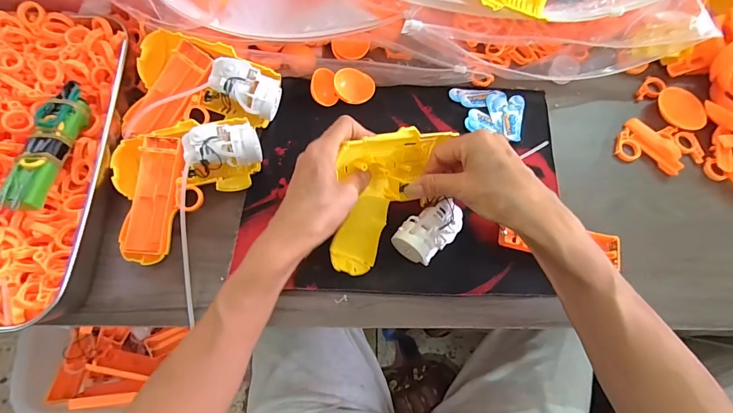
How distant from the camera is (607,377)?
10.52 inches

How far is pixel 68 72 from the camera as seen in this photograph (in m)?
0.362

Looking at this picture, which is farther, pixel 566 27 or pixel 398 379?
pixel 398 379

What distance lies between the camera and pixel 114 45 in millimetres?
361

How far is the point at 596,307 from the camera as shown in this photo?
0.816ft

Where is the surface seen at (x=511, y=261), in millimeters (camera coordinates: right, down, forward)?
(141, 54, 358)

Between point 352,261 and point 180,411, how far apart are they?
17.2 centimetres

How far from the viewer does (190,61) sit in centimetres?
35.3

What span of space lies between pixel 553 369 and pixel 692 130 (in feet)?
0.991

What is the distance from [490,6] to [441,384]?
1.511 feet

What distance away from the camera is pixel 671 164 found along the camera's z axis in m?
0.384

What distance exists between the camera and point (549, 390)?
1.357 ft

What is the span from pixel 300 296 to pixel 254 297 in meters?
0.080

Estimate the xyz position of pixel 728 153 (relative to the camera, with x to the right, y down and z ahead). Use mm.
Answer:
(375, -55, 380)

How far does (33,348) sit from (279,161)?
457 millimetres

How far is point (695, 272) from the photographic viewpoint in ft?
1.228

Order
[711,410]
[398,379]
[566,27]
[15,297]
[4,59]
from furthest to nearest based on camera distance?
[398,379]
[566,27]
[4,59]
[15,297]
[711,410]

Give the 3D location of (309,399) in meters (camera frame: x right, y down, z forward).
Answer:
(-0.064, 0.216, 0.410)

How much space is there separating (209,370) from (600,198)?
0.403 metres

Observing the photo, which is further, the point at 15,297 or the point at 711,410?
the point at 15,297

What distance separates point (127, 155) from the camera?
0.354 meters

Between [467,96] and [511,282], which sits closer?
[511,282]

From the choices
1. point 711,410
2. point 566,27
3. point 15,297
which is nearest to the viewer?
point 711,410
